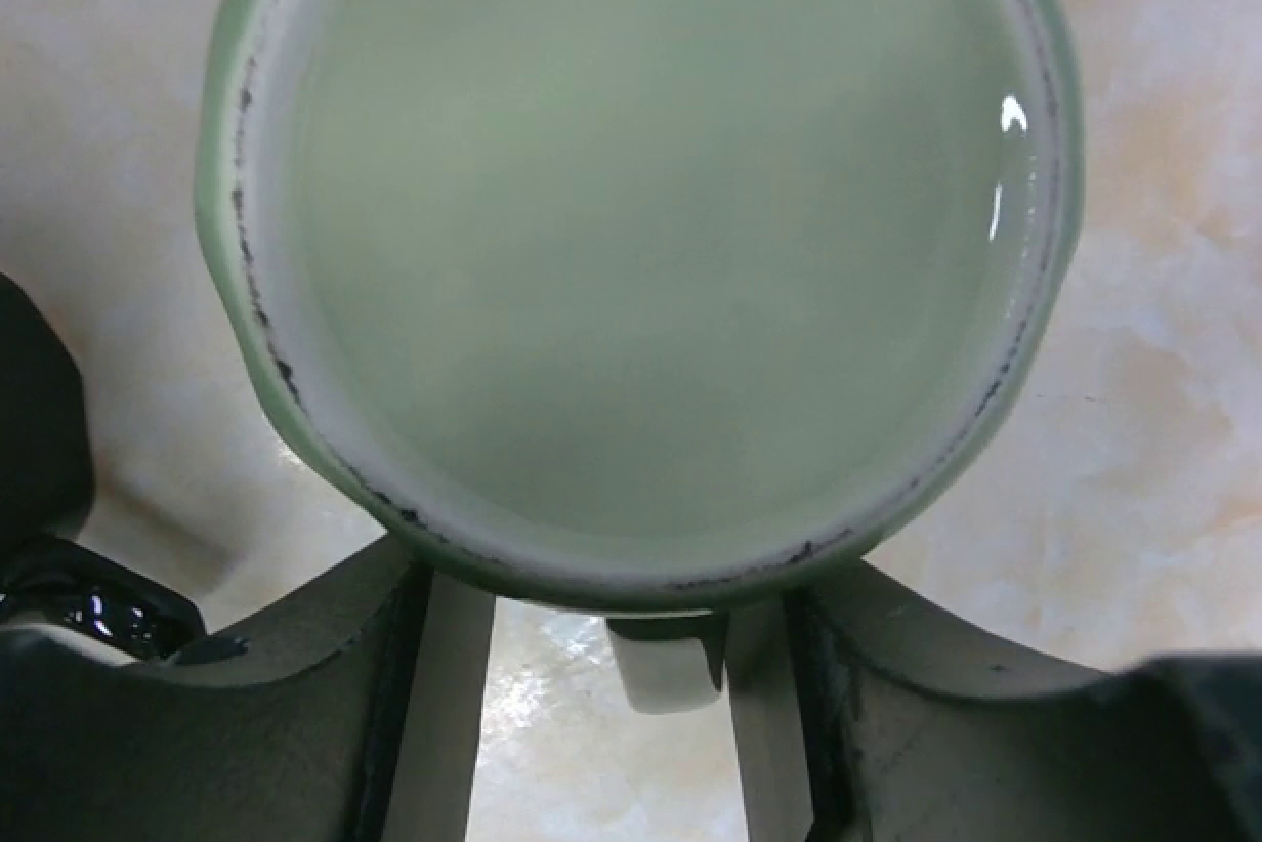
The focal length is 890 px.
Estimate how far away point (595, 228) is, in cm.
8.0
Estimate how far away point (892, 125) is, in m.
0.08
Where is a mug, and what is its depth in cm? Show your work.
Location: (840, 332)
Opposite edges: (222, 293), (1054, 293)
Span in the image = 1054 - 222 = 832 px
Actual span ≈ 7.4 cm
Distance from the camera = focal length · actual span / span in the image = 890 · 7.4 / 832 = 7.9 cm
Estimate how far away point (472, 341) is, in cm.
8.0
